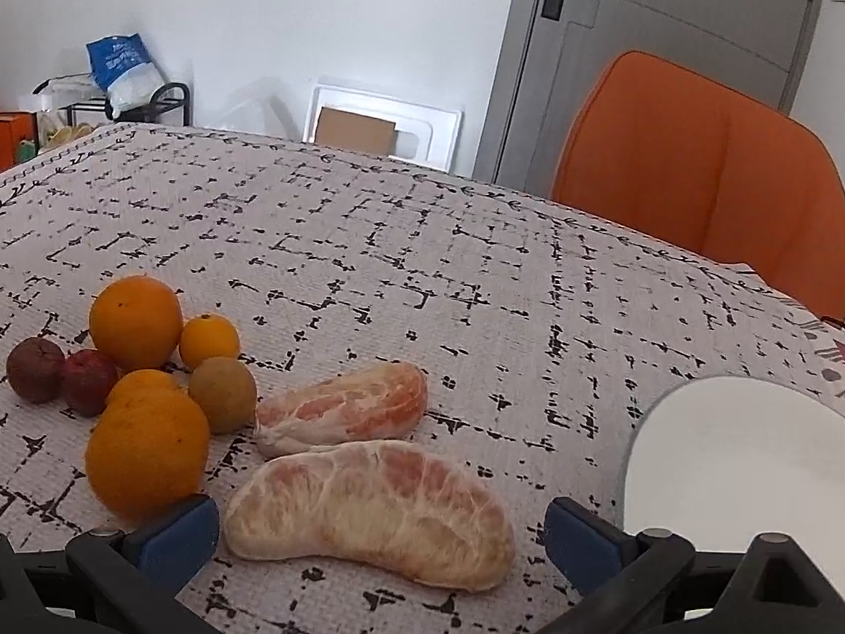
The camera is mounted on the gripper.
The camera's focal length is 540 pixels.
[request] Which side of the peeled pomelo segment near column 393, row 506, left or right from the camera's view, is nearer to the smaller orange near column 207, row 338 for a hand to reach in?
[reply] left
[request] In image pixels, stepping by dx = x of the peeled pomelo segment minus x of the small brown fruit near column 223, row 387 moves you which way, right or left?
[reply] right
